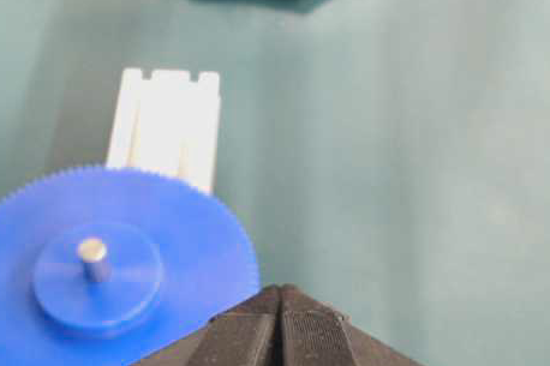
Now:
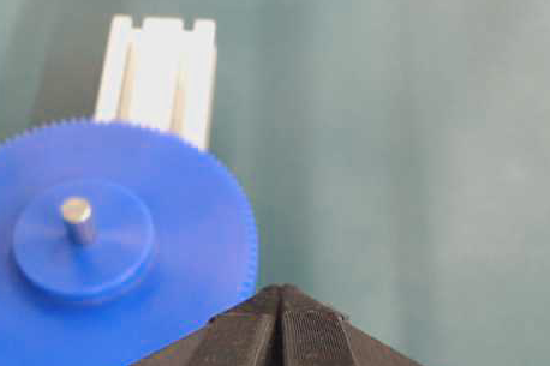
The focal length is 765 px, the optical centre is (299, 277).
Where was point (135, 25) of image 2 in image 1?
[144, 77]
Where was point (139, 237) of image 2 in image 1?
[150, 274]
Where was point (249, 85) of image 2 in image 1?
[251, 133]
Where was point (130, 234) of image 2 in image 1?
[140, 272]
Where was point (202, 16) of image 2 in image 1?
[207, 69]
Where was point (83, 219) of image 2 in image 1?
[99, 257]
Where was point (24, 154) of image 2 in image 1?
[43, 198]
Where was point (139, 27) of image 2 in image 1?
[149, 78]
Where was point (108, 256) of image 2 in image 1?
[121, 292]
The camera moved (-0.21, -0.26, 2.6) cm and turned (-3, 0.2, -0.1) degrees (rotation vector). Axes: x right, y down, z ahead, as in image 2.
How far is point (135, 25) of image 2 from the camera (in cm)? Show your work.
Same point in image 1: (144, 77)
Lens distortion: small
With the camera's turn undone = (144, 77) rotated by (3, -0.2, 0.1) degrees = (139, 33)
Disparity in y = 33 - 25 = 8 px, too small to triangulate
Depth by eye ≈ 48.2 cm
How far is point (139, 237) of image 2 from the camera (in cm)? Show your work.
Same point in image 1: (150, 274)
Lens distortion: small
With the camera's turn undone = (150, 274) rotated by (3, -0.2, 0.1) degrees = (147, 234)
Disparity in x = 147 - 139 = 8 px, too small to triangulate
Depth by eye ≈ 32.2 cm
